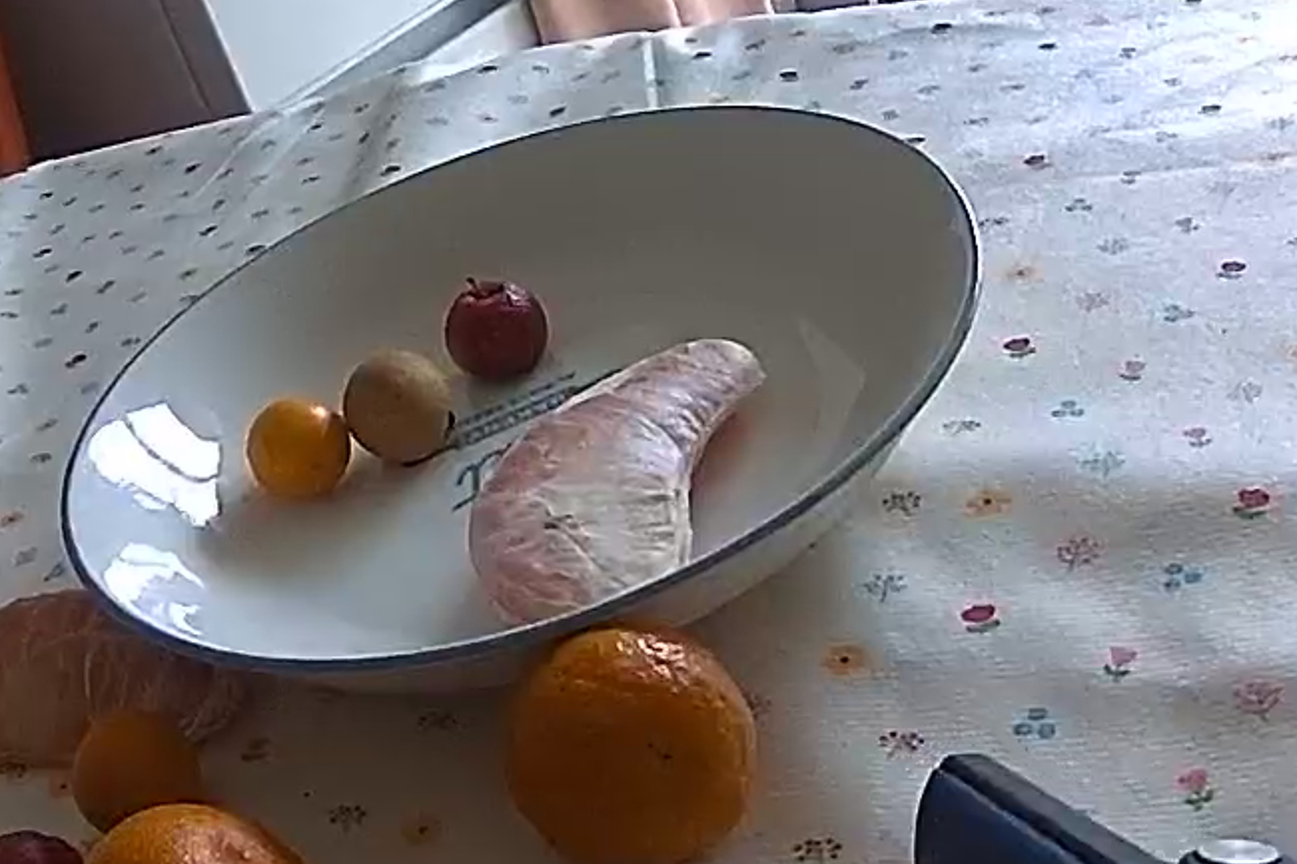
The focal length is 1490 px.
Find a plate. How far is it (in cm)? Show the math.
Position in the image: (815, 244)
Endpoints: (69, 552), (975, 260)
Apparent size = sqrt((975 - 69)^2 + (552 - 260)^2) = 952 px
True size ≈ 19.0 cm
Distance from the camera = focal length * true size / apparent size = 1490 * 19.0 / 952 = 29.7 cm
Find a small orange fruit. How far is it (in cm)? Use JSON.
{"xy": [128, 765], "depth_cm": 26.6}
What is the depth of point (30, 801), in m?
0.29
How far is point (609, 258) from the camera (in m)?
0.37
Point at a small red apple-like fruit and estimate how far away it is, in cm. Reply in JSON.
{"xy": [493, 324], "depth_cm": 35.3}
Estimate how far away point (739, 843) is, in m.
0.23
